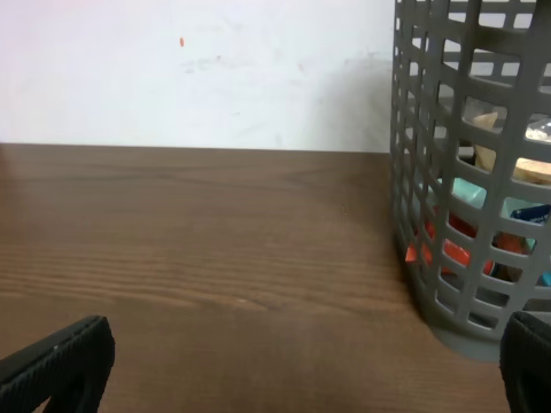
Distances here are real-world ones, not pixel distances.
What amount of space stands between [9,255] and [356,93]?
1.604 feet

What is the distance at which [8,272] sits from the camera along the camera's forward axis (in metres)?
0.371

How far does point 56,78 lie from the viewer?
60.1 centimetres

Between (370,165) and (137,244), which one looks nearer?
(137,244)

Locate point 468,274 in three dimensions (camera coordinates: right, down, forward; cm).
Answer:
(12.2, 4.3, 22.9)

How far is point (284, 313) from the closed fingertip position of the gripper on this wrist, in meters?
0.232

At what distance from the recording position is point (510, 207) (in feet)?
0.719

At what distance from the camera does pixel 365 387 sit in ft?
0.854

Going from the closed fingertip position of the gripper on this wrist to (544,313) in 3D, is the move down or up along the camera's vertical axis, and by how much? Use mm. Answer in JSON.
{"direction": "down", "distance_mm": 34}

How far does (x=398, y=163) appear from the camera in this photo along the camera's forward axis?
341 mm

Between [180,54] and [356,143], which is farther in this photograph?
[356,143]

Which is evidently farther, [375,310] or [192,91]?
[192,91]

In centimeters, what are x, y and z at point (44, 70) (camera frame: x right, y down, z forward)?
(-36.5, -21.5, 59.6)

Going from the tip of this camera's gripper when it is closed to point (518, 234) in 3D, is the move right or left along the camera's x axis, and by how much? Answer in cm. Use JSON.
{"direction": "right", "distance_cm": 12.8}

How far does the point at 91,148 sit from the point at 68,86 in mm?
102

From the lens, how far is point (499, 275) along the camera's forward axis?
0.810 feet

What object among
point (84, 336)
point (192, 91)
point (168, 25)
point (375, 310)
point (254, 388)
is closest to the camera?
point (84, 336)

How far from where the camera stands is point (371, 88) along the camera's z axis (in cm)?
55.8

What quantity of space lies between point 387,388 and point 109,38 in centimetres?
58.3

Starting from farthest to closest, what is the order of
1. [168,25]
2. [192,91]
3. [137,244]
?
[192,91]
[168,25]
[137,244]

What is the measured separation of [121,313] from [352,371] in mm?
199

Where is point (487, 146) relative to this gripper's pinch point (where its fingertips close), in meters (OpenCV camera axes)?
(0.104, -0.064, 0.088)

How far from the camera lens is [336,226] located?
1.416 feet

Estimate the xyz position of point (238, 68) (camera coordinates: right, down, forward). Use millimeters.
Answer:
(-56, -209, 564)

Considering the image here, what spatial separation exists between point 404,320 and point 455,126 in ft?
0.591

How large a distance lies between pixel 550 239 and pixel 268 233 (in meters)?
0.278

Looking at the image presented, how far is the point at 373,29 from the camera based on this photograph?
20.28 inches
